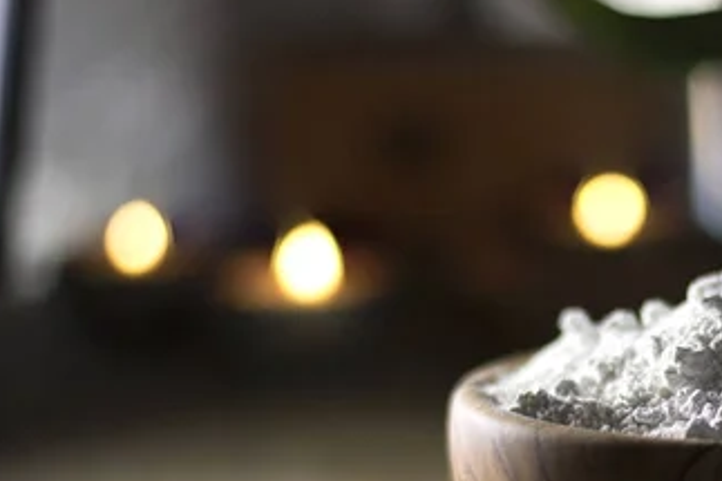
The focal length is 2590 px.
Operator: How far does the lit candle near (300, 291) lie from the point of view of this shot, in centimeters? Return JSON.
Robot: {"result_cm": 85.1}
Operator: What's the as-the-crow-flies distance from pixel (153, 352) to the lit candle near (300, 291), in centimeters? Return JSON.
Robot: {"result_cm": 7.0}
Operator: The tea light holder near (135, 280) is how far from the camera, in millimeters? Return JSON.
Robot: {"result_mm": 860}
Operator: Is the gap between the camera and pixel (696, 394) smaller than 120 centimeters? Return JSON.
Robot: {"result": true}
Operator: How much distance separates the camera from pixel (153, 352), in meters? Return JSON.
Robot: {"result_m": 0.889}
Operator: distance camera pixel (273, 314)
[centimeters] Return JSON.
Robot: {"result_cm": 84.2}
